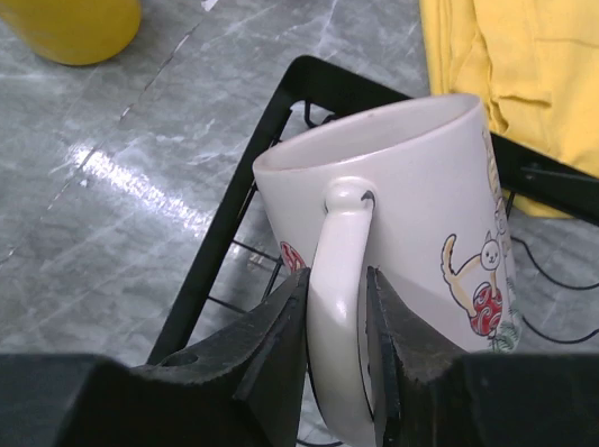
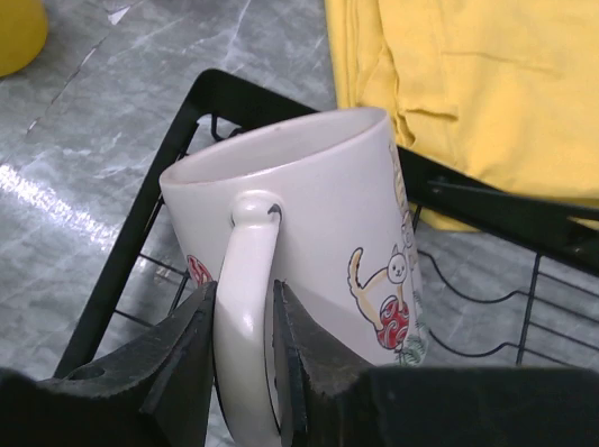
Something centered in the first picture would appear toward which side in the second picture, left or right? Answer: Left.
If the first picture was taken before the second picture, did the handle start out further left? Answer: No.
